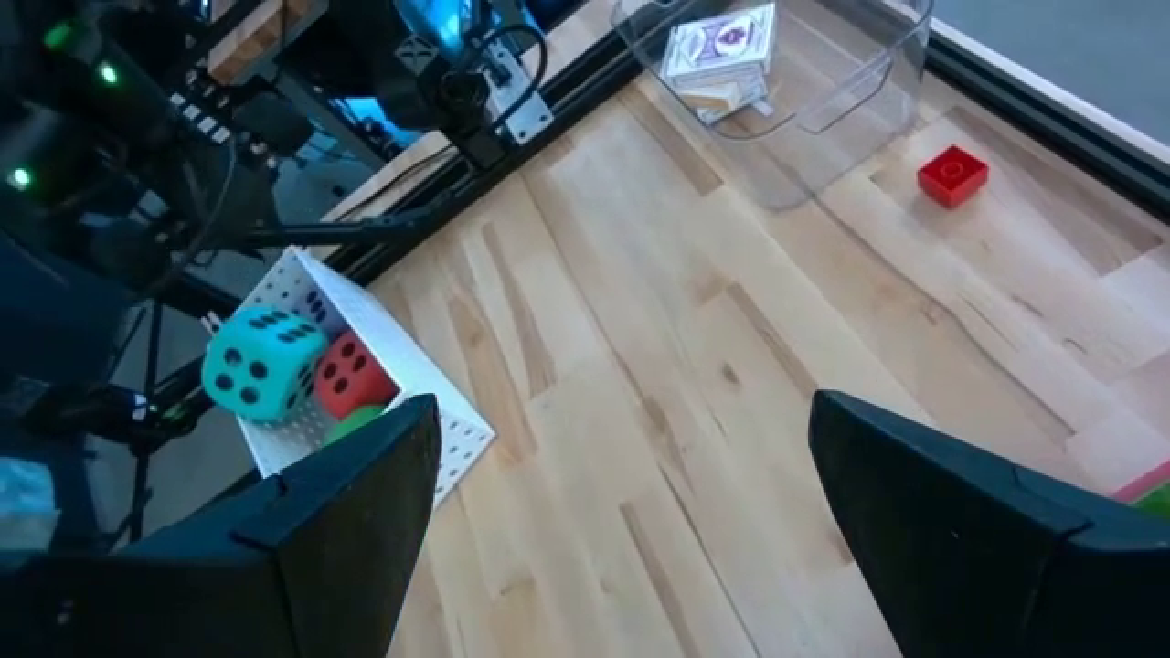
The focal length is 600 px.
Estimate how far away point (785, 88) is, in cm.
55.5
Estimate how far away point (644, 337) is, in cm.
51.5
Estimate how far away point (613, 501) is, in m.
0.465
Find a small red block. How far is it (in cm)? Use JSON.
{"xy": [953, 176], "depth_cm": 42.3}
